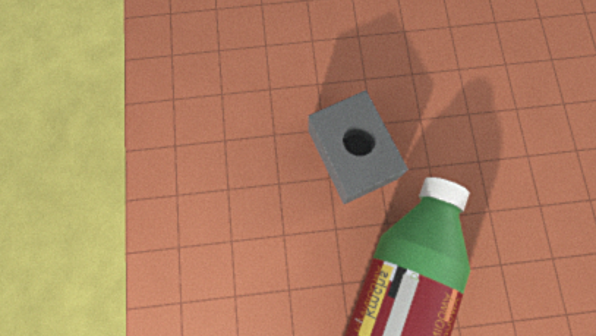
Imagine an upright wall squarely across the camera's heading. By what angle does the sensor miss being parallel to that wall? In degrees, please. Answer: 78 deg
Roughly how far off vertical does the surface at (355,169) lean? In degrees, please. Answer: 90 deg
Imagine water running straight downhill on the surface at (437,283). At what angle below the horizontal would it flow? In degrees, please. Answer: 12 deg
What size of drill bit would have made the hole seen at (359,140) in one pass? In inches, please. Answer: 0.9 in
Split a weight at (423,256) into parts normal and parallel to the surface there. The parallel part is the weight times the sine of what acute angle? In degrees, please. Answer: 12 deg
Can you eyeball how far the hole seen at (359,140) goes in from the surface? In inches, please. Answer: 1.0 in
